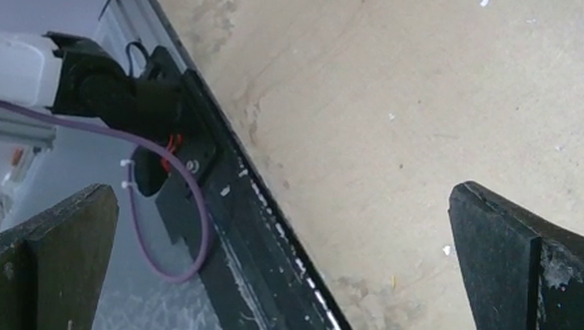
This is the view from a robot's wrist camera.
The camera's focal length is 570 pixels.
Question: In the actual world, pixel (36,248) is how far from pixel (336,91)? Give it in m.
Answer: 0.373 m or so.

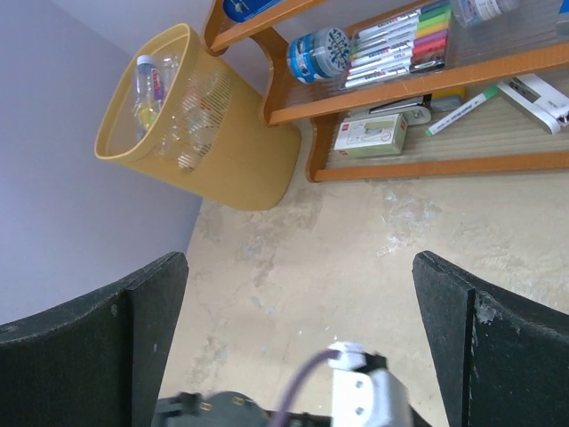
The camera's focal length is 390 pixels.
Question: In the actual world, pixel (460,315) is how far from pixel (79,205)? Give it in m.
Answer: 0.854 m or so.

